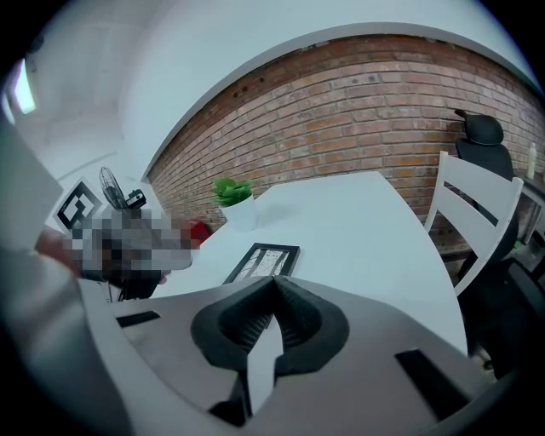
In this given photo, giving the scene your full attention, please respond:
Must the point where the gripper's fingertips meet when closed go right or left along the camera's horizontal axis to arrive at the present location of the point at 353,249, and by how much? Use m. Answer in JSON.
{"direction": "right", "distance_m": 0.152}

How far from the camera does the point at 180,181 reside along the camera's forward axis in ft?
4.294

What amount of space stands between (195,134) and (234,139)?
0.437 metres

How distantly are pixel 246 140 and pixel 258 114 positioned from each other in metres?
0.181

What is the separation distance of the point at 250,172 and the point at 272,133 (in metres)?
0.303

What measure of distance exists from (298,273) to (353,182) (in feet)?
1.502

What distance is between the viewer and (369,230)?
0.774ft

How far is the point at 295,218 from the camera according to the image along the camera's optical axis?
0.375 m

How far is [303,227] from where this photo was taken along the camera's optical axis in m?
0.322

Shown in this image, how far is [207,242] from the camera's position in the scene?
40.8cm

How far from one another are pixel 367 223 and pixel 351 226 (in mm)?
38

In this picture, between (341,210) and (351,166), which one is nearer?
(341,210)

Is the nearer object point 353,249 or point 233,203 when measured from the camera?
point 353,249

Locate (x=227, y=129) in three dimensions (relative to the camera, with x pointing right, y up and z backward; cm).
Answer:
(-31.5, 58.7, -75.9)

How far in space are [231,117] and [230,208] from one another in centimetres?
74.1

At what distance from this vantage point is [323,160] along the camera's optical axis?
638 mm

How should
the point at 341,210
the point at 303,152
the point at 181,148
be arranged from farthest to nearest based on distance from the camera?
the point at 181,148 > the point at 303,152 > the point at 341,210

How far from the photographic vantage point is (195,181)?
118.3cm

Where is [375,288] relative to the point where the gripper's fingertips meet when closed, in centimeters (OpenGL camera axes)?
(14.7, -4.8, -3.2)

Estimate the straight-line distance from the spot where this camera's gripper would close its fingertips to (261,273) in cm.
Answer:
13.1

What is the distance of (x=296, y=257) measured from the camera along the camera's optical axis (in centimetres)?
23.5

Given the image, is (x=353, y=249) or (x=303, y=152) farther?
(x=303, y=152)

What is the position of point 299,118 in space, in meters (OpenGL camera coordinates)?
(0.131, 0.500, -0.575)

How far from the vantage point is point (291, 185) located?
27.79 inches

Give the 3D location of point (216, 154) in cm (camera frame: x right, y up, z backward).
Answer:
(-44.5, 47.1, -90.3)

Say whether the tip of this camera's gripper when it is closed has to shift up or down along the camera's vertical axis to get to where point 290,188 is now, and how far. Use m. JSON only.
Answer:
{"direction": "up", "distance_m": 0.190}

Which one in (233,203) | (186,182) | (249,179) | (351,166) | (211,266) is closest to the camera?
(211,266)
